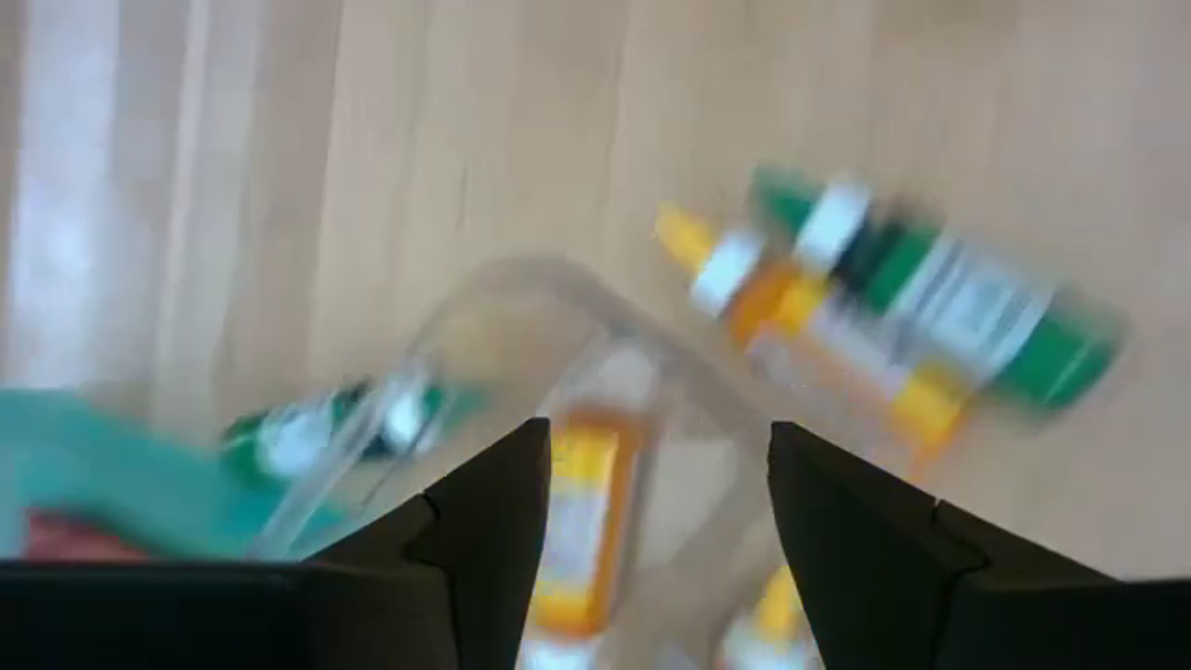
The green bottle at (1031, 345), length end to end?
123 millimeters

How wide is the green bottle at (1031, 345), for grasping purposes?
31 millimeters

Work out how far the green bottle at (1031, 345) is from the camera's viewpoint.
176 millimeters

How much is the distance from the yellow cap at (683, 231) to the orange-yellow bottle at (778, 309)?
45 millimeters

